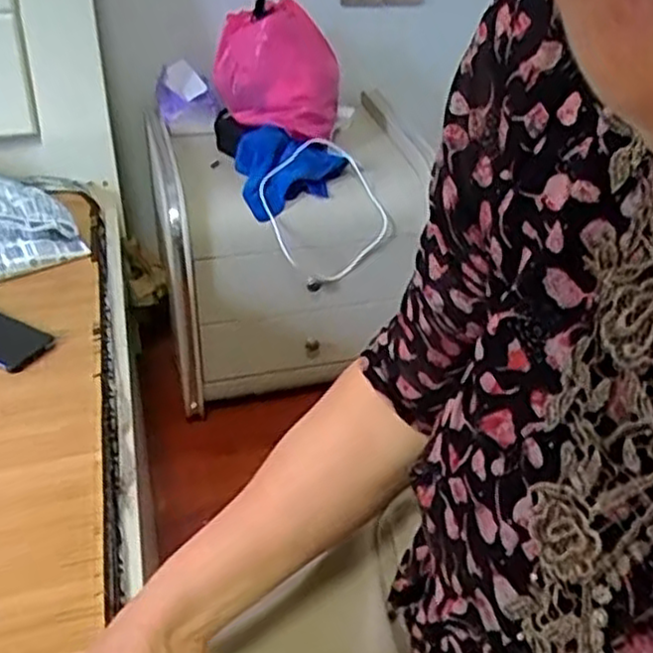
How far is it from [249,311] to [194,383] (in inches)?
7.47

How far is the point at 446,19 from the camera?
160.9 centimetres

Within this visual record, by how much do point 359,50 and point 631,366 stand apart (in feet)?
4.30

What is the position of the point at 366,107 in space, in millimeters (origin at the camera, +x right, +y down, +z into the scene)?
(79, -432, 1483)

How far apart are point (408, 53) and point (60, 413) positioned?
1.06 m

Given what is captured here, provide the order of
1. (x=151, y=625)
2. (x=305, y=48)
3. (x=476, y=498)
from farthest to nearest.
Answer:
(x=305, y=48)
(x=151, y=625)
(x=476, y=498)

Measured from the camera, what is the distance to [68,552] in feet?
2.29

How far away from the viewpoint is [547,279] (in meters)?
0.28

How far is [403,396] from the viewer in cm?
45.5

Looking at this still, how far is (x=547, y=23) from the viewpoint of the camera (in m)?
0.27

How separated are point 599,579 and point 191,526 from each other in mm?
964

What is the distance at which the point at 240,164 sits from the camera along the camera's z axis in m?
1.21

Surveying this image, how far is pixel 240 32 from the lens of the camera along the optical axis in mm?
1216

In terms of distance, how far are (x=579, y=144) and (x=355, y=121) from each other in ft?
3.96

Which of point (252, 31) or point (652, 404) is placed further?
point (252, 31)

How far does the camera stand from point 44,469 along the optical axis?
0.78 meters

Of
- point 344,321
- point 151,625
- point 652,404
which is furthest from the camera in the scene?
point 344,321

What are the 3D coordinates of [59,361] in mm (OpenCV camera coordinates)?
(-327, 43, 921)

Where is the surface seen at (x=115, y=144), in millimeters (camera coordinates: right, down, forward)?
(-376, -325, 1337)

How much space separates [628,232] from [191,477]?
3.613ft

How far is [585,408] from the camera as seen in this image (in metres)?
0.27

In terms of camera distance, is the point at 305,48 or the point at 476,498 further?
the point at 305,48

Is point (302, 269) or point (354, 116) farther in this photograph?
point (354, 116)
